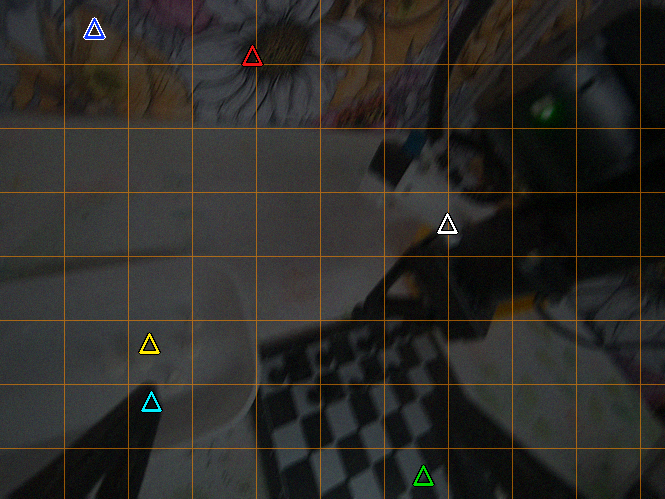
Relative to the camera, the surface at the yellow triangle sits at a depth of 29.0 centimetres.
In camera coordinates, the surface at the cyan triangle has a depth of 8.6 centimetres.
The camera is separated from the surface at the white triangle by 22.0 centimetres.
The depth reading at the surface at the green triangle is 33.5 centimetres.
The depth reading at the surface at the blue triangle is 34.9 centimetres.
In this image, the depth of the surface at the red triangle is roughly 47.4 centimetres.
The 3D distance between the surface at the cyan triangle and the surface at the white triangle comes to 20.6 centimetres.
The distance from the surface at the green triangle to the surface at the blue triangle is 68.6 centimetres.
